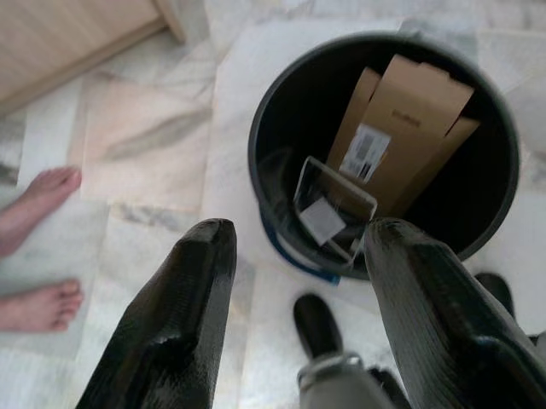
How much distance separates the camera from the point at (378, 247) in cm? A rough figure will do.
Answer: Around 9 centimeters
Determine the additional camera distance of the point at (173, 106) over the point at (345, 248). Give it in cm. A rough figure will do.
Answer: Around 13 centimeters
How much distance separates the camera from the point at (468, 83) in cm? A rough figure will do.
Answer: Around 41 centimeters
is the camera less than 100 centimeters away from the point at (322, 333)
Answer: Yes
Tell me the distance between the camera and the point at (61, 32). Give it in cm. A rough figure will do.
Answer: Around 63 centimeters
